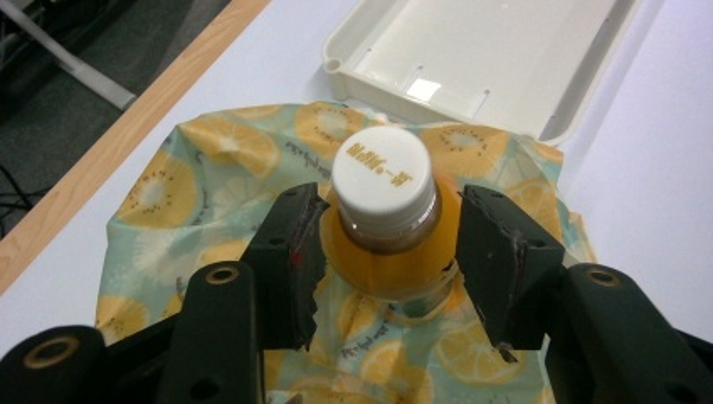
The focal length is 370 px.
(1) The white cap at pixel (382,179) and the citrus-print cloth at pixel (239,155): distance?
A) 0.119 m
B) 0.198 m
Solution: A) 0.119 m
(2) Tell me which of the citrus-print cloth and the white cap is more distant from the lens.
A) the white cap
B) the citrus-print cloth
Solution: B) the citrus-print cloth
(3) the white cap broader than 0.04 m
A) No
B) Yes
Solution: A) No
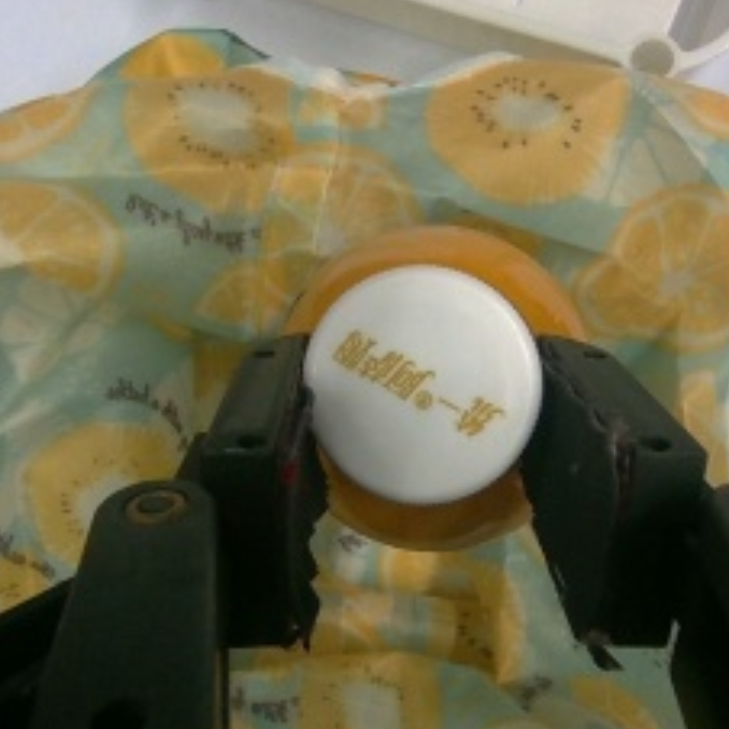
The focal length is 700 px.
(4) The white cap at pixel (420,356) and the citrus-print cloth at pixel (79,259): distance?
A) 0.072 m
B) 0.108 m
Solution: B) 0.108 m
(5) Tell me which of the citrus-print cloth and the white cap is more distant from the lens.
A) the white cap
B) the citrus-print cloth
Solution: B) the citrus-print cloth
